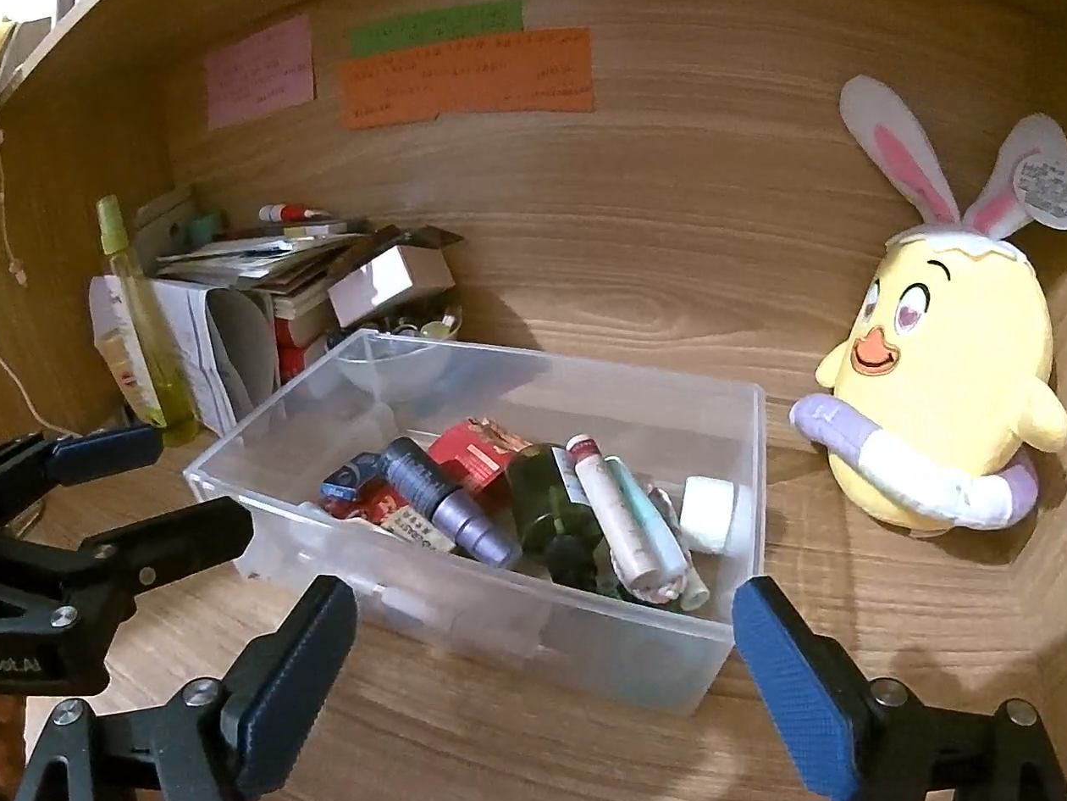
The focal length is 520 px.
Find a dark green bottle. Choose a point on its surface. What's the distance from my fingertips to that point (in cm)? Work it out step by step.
Where the fingertips would meet: at (545, 590), depth ~ 12.9 cm
Dark green bottle: at (557, 524), depth ~ 23.9 cm
Ahead = object depth - fingertip depth = 23.9 - 12.9 = 11.0 cm
Right of the fingertips ~ 0.6 cm
Down from the fingertips ~ -0.1 cm
Total distance = sqrt(ahead**2 + right**2 + down**2) = sqrt(11.0**2 + 0.6**2 + (-0.1)**2) = 11.0 cm
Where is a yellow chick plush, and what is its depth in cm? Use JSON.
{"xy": [938, 378], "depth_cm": 19.9}
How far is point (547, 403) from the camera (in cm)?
31.2
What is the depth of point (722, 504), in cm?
24.3
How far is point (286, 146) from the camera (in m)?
0.378
